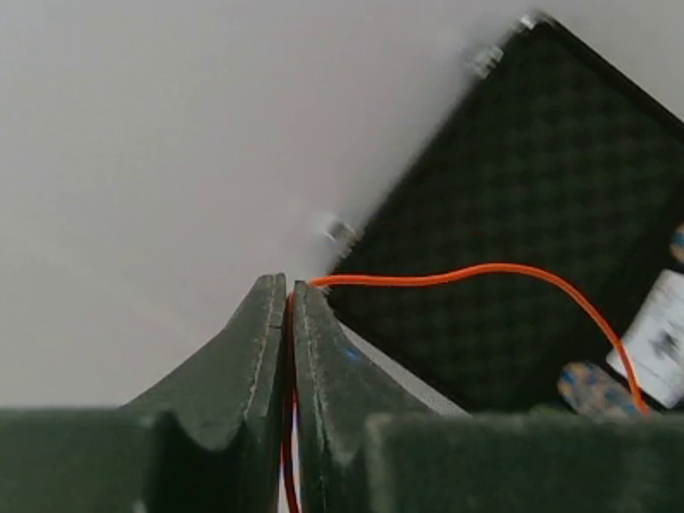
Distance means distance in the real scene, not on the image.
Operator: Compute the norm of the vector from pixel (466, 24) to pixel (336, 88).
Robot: roughly 12.2 cm
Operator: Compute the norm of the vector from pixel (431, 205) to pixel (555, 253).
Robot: roughly 11.6 cm
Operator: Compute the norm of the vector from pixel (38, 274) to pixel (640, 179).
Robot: roughly 50.4 cm
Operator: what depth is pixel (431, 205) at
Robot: roughly 56.6 cm
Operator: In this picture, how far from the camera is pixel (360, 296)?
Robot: roughly 57.1 cm
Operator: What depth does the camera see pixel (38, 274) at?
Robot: roughly 53.3 cm
